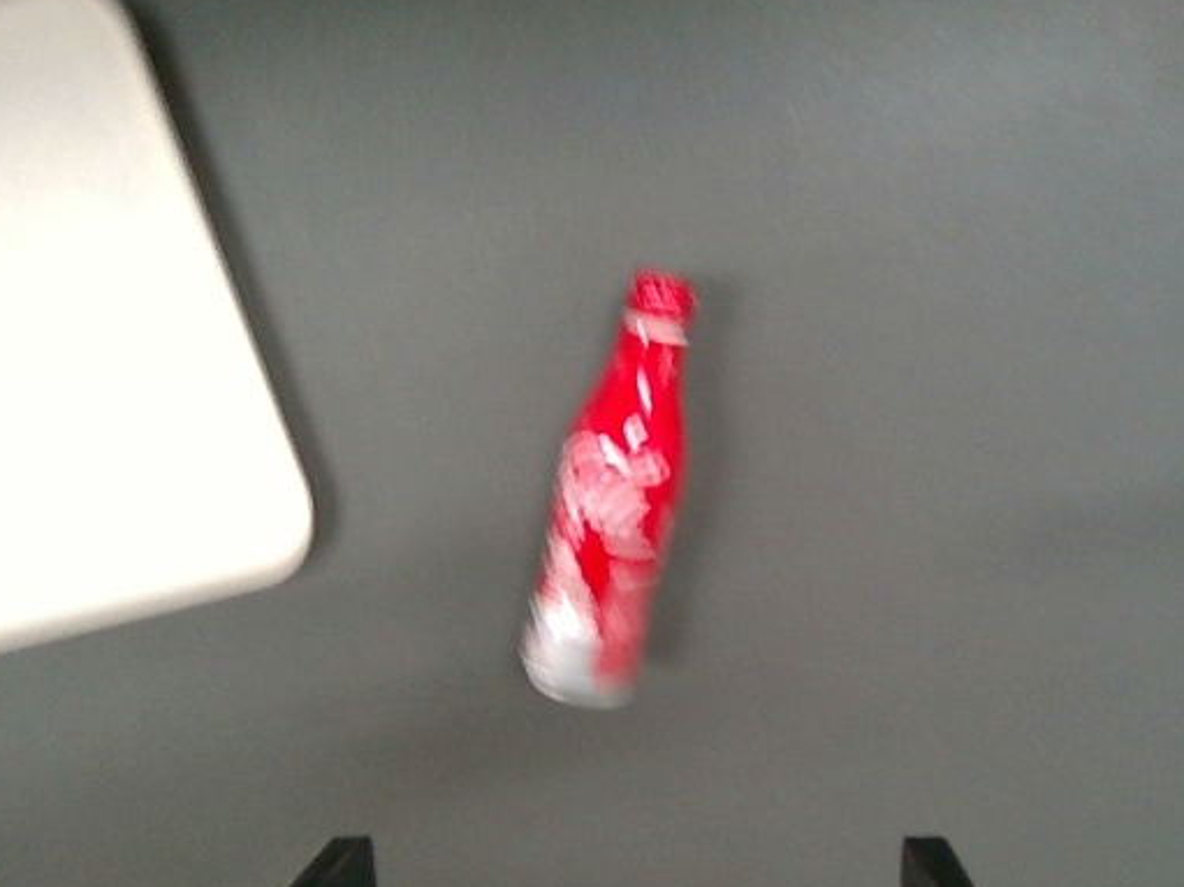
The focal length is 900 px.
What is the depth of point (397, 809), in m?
0.47
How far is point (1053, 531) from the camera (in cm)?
41.8
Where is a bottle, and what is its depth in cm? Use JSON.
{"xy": [619, 475], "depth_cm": 37.7}
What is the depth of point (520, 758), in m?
0.46
